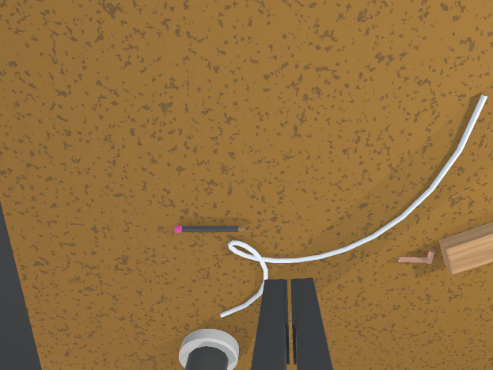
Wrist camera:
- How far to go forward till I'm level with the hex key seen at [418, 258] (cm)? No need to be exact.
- 26 cm.
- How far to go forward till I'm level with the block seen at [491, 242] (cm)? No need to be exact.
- 24 cm.
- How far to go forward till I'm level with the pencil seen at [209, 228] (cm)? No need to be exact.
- 25 cm.
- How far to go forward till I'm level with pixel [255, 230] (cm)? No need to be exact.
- 26 cm.
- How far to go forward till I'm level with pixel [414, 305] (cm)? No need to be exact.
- 26 cm.
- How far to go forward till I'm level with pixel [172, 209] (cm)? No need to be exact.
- 26 cm.
